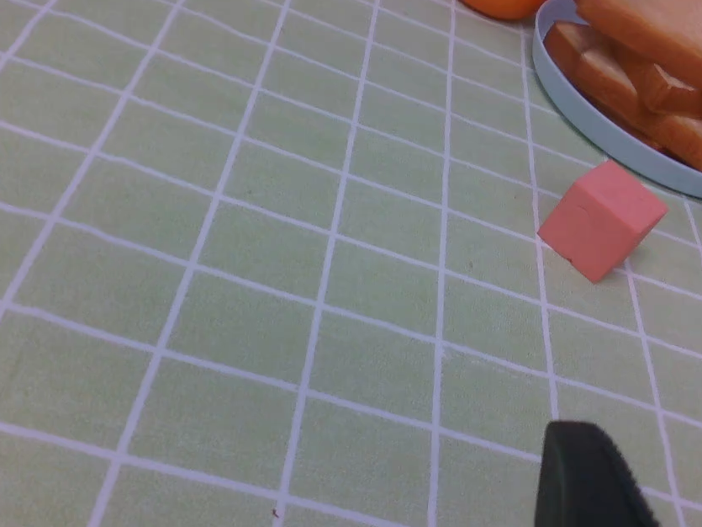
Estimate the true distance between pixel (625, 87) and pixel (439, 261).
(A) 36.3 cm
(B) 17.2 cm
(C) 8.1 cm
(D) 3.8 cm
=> B
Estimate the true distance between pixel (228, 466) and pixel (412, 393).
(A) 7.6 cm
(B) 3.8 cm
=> A
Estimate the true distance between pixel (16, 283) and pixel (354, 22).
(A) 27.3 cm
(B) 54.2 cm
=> A
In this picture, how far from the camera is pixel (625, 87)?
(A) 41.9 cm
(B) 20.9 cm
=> A
